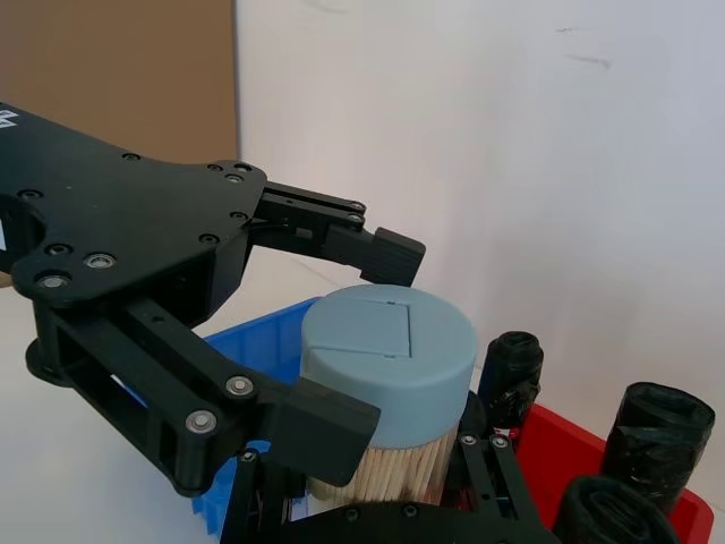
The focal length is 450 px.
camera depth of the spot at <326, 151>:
65.1 centimetres
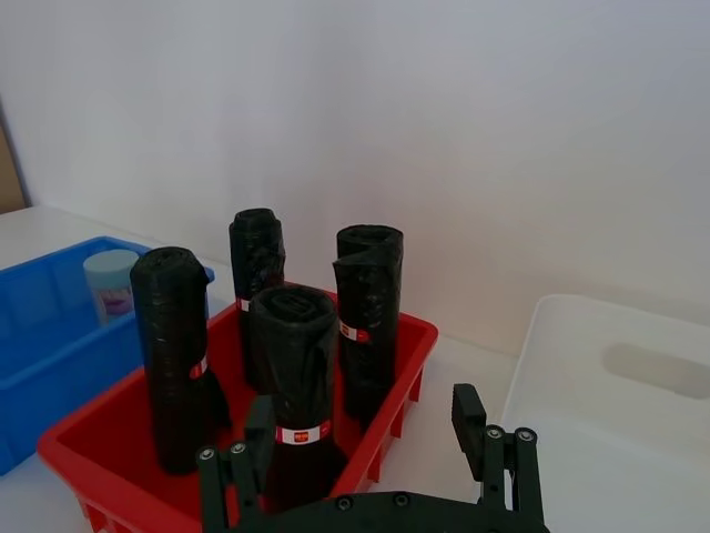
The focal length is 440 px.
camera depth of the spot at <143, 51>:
53.0 centimetres
